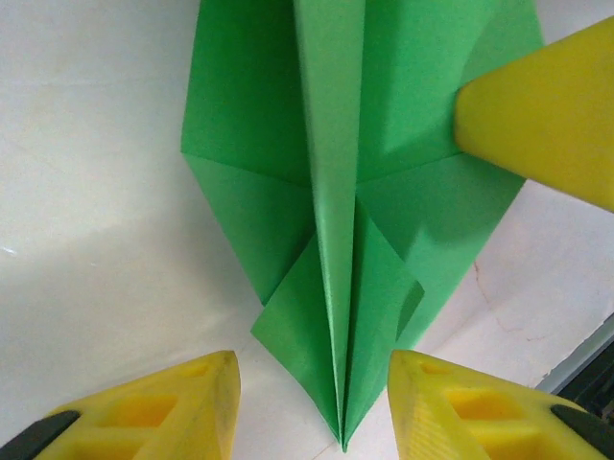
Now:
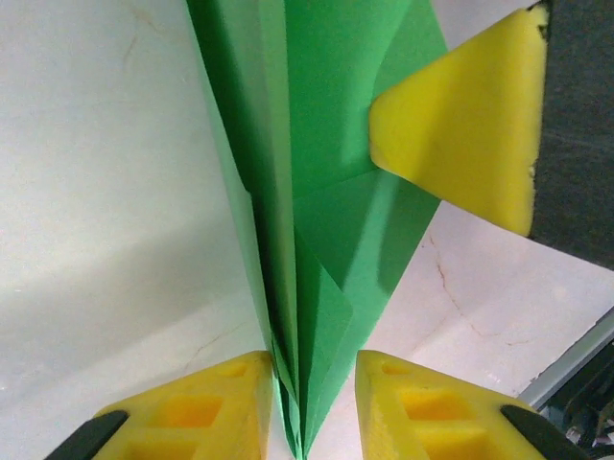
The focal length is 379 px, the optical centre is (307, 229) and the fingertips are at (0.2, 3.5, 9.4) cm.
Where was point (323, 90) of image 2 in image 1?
[404, 75]
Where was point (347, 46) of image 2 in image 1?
[436, 30]
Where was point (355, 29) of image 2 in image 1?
[446, 13]
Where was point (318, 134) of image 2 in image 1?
[395, 119]
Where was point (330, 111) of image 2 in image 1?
[410, 96]
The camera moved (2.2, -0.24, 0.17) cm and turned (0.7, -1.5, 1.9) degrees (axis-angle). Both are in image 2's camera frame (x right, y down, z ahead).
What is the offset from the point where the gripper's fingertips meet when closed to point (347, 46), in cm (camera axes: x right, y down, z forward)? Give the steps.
Match in image 1: (436, 30)
Lens distortion: small
With the camera's turn undone = (436, 30) rotated by (-0.7, 1.5, -1.9) degrees = (440, 30)
Disparity in x = 440 - 347 = 93 px
Pixels from centre = 440 - 307 = 133 px
Depth = (focal length × move right - pixels from centre × move ahead) / disparity = (379 × 2.2 - 133 × 0.17) / 93 = (833.8 - 22.61) / 93 = 811.19 / 93 = 8.7 cm
Right of the camera = (x - centre x) × depth / focal length = (347 - 307) × 8.7 / 379 = 0.9 cm
Down from the camera = (y - centre y) × depth / focal length = (46 - 229) × 8.7 / 379 = -4.2 cm
From the fingertips = (right, down, depth) - fingertips = (0.9, -4.2, 8.7) - (0.2, 3.5, 9.4) = (0.7, -7.7, -0.7) cm
Between the fingers? no
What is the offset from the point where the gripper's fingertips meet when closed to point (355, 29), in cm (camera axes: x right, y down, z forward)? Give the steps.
Match in image 1: (446, 13)
Lens distortion: small
With the camera's turn undone = (446, 13) rotated by (-0.7, 1.5, -1.9) degrees = (449, 12)
Disparity in x = 449 - 355 = 94 px
Pixels from centre = 449 - 307 = 142 px
Depth = (focal length × move right - pixels from centre × move ahead) / disparity = (379 × 2.2 - 142 × 0.17) / 94 = (833.8 - 24.14) / 94 = 809.66 / 94 = 8.6 cm
Right of the camera = (x - centre x) × depth / focal length = (355 - 307) × 8.6 / 379 = 1.1 cm
Down from the camera = (y - centre y) × depth / focal length = (29 - 229) × 8.6 / 379 = -4.5 cm
From the fingertips = (right, down, depth) - fingertips = (1.1, -4.5, 8.6) - (0.2, 3.5, 9.4) = (0.9, -8.0, -0.8) cm
Between the fingers? no
